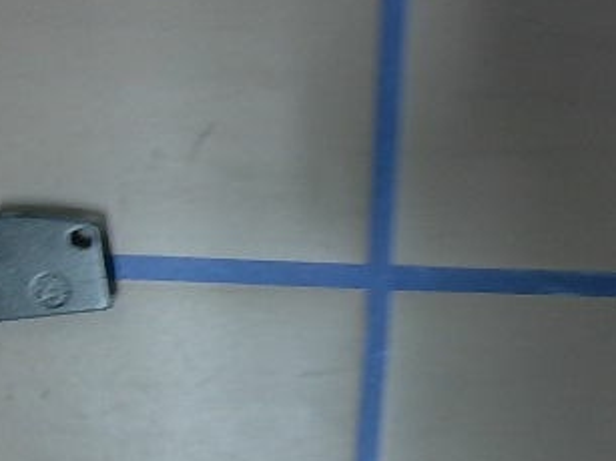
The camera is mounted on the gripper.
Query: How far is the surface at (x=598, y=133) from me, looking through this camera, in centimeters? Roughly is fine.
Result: about 35 cm
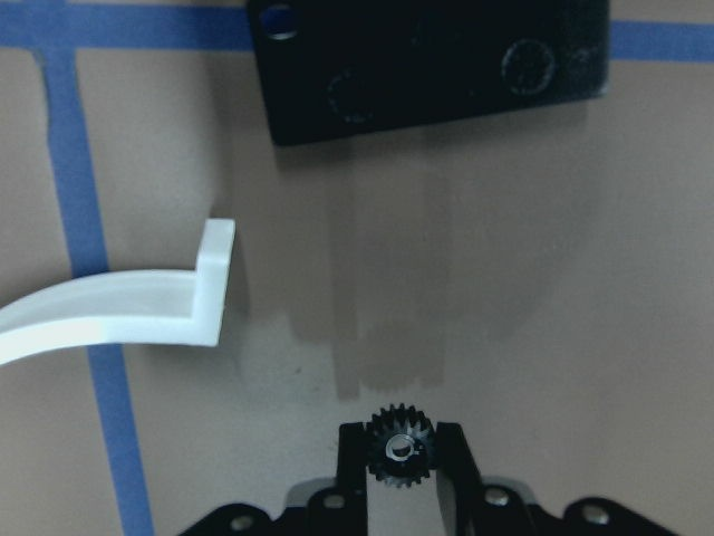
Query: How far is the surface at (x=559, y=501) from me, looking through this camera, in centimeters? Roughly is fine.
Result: about 21 cm
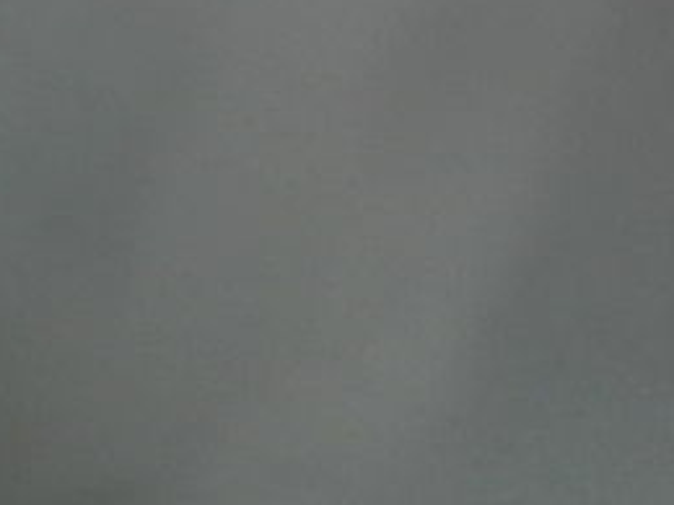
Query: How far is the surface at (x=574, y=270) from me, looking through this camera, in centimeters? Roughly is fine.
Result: about 22 cm
